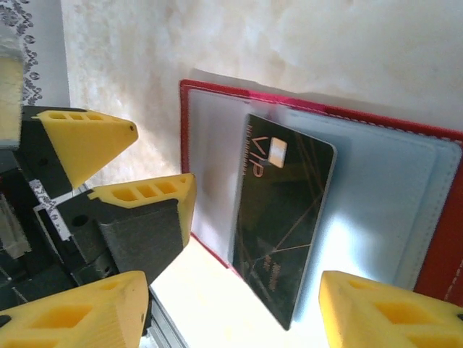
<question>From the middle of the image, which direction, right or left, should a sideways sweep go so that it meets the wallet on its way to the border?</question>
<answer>right</answer>
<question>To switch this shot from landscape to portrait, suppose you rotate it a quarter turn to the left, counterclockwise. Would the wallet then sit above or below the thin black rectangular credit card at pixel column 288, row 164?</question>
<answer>above</answer>
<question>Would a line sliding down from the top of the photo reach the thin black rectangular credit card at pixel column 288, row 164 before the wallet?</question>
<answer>yes</answer>
